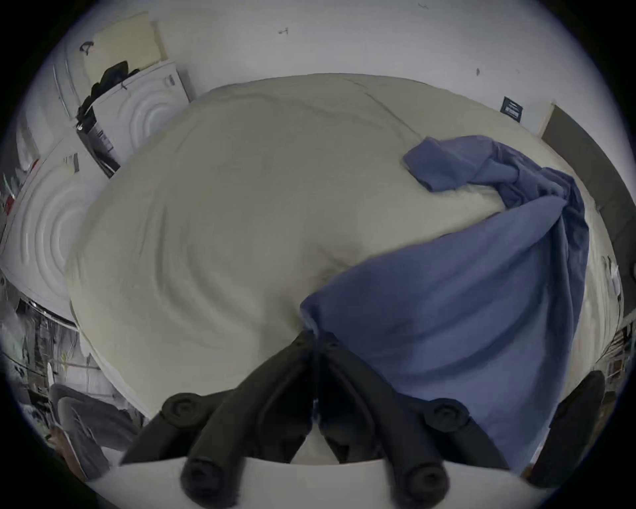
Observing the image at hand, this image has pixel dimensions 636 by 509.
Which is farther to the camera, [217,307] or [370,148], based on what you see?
[370,148]

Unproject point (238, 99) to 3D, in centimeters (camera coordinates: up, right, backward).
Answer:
(46.9, -24.0, -40.1)

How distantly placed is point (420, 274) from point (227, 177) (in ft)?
0.726

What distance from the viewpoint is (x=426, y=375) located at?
0.328 feet

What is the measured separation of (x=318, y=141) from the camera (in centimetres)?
21.1

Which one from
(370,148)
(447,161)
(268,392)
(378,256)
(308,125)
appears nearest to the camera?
(268,392)

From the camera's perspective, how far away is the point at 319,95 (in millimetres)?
324

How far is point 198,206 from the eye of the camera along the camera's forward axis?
17.6 cm

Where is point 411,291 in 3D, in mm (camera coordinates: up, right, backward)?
(-25, 67, -122)

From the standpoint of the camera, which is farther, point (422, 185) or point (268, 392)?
point (422, 185)

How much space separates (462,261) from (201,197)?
10.56 inches

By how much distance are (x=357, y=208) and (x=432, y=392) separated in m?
0.155

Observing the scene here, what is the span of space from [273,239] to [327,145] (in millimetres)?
142

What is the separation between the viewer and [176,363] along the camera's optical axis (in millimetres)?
102

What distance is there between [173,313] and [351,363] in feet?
0.477

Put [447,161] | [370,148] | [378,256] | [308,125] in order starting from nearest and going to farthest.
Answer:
1. [378,256]
2. [447,161]
3. [370,148]
4. [308,125]

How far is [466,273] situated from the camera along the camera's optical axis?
0.123 metres

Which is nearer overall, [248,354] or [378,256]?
[248,354]

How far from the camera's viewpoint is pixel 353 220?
5.76 inches

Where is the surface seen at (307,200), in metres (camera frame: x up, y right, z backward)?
(0.048, -0.009, -0.161)

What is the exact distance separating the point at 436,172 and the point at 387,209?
3.36 inches

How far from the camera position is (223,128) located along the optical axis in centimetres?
28.2

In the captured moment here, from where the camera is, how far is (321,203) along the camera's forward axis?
0.157 metres
